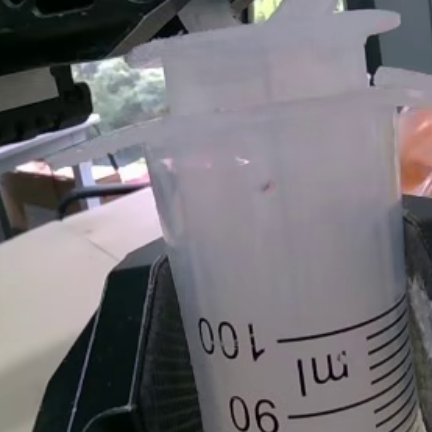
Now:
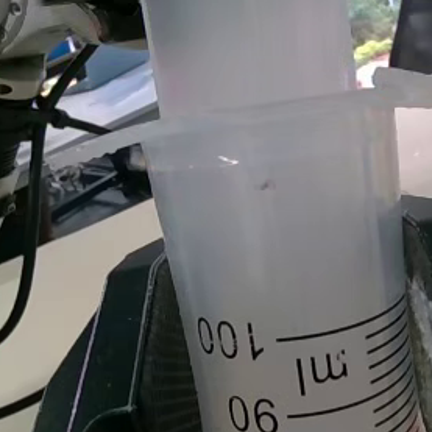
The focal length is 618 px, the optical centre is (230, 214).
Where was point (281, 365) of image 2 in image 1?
moved
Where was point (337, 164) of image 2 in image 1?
moved
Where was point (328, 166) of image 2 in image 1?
moved
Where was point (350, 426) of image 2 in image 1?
moved
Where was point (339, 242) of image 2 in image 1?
moved
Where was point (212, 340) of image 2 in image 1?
moved
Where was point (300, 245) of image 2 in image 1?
moved
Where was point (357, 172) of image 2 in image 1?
moved
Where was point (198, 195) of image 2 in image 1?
moved
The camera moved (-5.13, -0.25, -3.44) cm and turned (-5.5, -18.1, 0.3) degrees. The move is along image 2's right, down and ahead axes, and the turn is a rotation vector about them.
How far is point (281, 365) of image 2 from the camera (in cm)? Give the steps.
Same point in image 1: it moved, so can't triangulate
Estimated depth ~ 7.6 cm
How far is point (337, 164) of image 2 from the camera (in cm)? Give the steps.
Same point in image 1: it moved, so can't triangulate
Estimated depth ~ 7.3 cm
